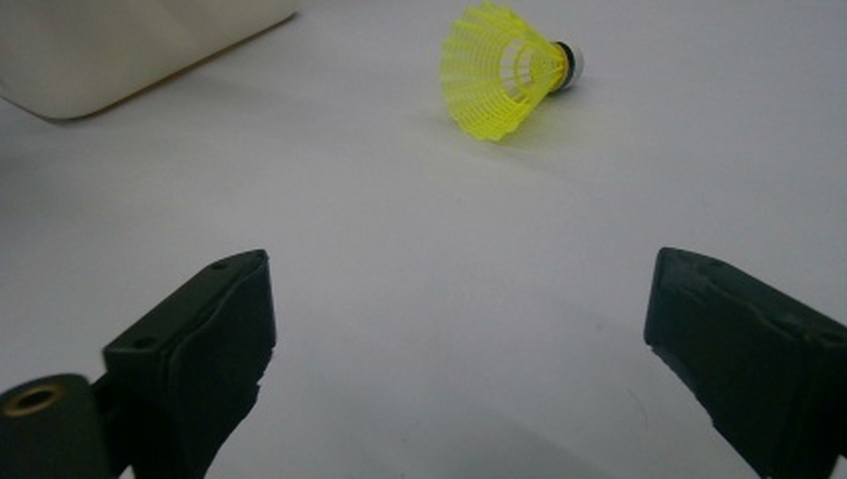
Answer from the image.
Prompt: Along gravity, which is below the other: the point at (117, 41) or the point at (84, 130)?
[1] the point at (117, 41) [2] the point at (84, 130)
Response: 2

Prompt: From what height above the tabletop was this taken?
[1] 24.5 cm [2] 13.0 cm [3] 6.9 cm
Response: 2

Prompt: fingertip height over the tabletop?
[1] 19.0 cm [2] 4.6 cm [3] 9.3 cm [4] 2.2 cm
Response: 2

